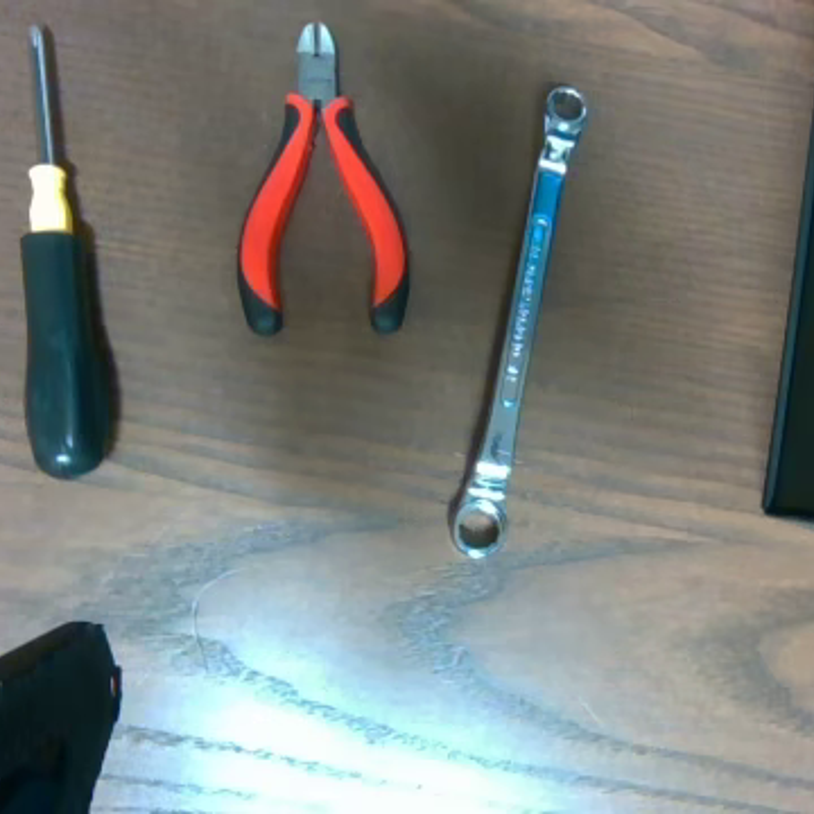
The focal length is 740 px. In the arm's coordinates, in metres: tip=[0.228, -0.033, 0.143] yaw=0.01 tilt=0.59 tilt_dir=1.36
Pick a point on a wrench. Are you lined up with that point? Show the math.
Wrench: at (478, 521)
Where the gripper would land: (404, 560)
Gap right in the picture ≈ 0.024 m
Gap up in the picture ≈ 0.014 m
Picture right, in the arm's axes = (cos(yaw), sin(yaw)) = (cos(0.01), sin(0.01)) = (1.000, 0.010)
Picture up, in the arm's axes = (-sin(yaw), cos(yaw)) = (-0.010, 1.000)
Move = gap right · picture right + gap up · picture up = 0.024 · (1.000, 0.010) + 0.014 · (-0.010, 1.000) = (0.024, 0.014) m
Target = tip + move = (0.228, -0.033) + (0.024, 0.014) = (0.252, -0.019) m
Distance to move = √(0.024² + 0.014²) = 0.028 m
Lined up (within 0.02 m)? 0.028 ≥ 0.02, so no
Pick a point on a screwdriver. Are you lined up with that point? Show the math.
Screwdriver: at (66, 387)
Where the gripper would land: (404, 560)
Gap right in the picture ≈ -0.103 m
Gap up in the picture ≈ 0.053 m
Picture right, in the arm's axes = (cos(yaw), sin(yaw)) = (cos(0.01), sin(0.01)) = (1.000, 0.010)
Picture up, in the arm's axes = (-sin(yaw), cos(yaw)) = (-0.010, 1.000)
Move = gap right · picture right + gap up · picture up = -0.103 · (1.000, 0.010) + 0.053 · (-0.010, 1.000) = (-0.104, 0.052) m
Target = tip + move = (0.228, -0.033) + (-0.104, 0.052) = (0.124, 0.019) m
Distance to move = √((-0.104)² + 0.052²) = 0.116 m
Lined up (within 0.02 m)? 0.116 ≥ 0.02, so no
